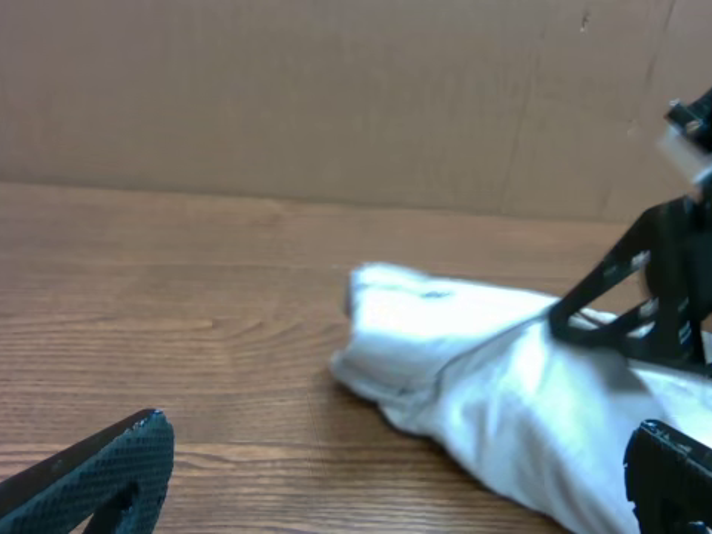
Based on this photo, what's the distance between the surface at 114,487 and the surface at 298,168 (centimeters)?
54.8 centimeters
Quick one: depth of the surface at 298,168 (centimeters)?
60.5 centimeters
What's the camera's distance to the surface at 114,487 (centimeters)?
8.1 centimeters
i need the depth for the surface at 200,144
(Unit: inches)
23.2 inches
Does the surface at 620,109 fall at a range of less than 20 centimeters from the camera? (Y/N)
N
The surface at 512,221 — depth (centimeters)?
61.3 centimeters
